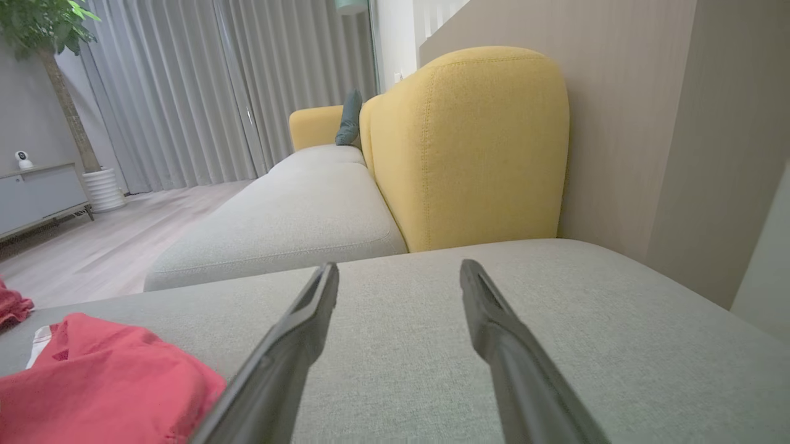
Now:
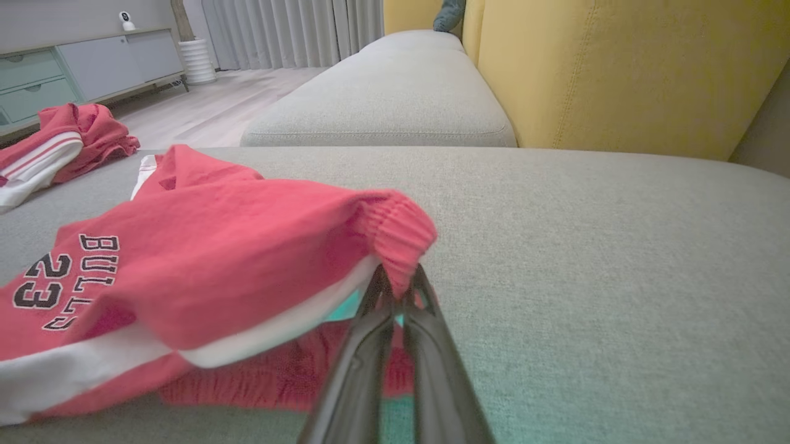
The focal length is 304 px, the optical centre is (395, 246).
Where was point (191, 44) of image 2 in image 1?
[96, 175]
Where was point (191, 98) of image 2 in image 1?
[96, 228]
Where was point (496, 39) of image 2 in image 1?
[379, 156]
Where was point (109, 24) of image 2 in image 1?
[4, 164]
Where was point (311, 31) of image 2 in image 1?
[224, 151]
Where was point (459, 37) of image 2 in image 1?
[359, 148]
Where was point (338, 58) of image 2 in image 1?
[254, 172]
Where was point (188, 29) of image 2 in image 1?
[94, 161]
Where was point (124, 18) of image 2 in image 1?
[21, 157]
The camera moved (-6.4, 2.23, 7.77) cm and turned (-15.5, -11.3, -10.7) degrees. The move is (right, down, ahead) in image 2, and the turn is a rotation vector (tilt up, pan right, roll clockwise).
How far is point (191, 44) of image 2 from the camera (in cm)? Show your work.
In image 1: (96, 175)
Lens distortion: too large to triangulate
Depth ≈ 272.8 cm
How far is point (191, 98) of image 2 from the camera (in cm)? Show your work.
In image 1: (96, 228)
Lens distortion: too large to triangulate
Depth ≈ 241.3 cm
